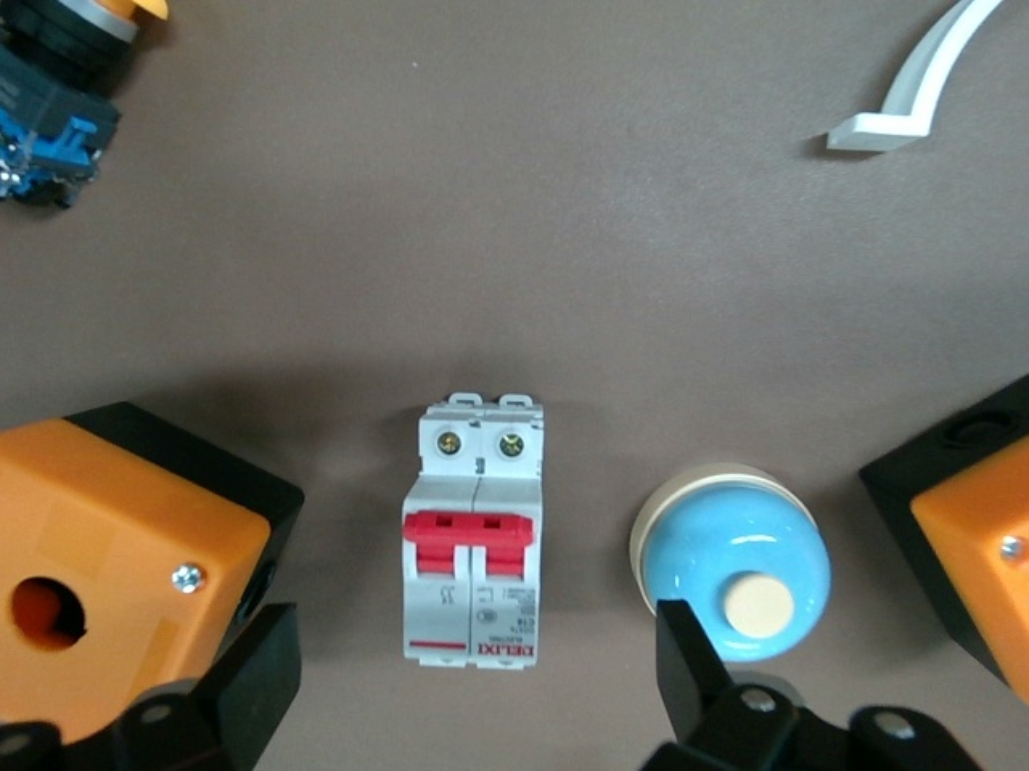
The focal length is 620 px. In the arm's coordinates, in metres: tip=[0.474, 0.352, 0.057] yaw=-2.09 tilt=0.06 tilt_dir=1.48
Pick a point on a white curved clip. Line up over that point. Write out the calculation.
White curved clip: at (909, 108)
Going straight down, the gripper lands at: (477, 614)
Error right in the picture ≈ 0.128 m
Error up in the picture ≈ 0.137 m
Picture right, in the arm's axes = (cos(yaw), sin(yaw)) = (cos(-2.09), sin(-2.09)) = (-0.496, -0.868)
Picture up, in the arm's axes = (-sin(yaw), cos(yaw)) = (0.868, -0.496)
Move = error right × picture right + error up × picture up = 0.128 × (-0.496, -0.868) + 0.137 × (0.868, -0.496) = (0.055, -0.179) m
Goal = tip + move = (0.474, 0.352) + (0.055, -0.179) = (0.529, 0.173) m
Length of the move = √(0.055² + (-0.179)²) = 0.187 m
Lined up already (within 0.02 m)? 0.187 ≥ 0.02, so no
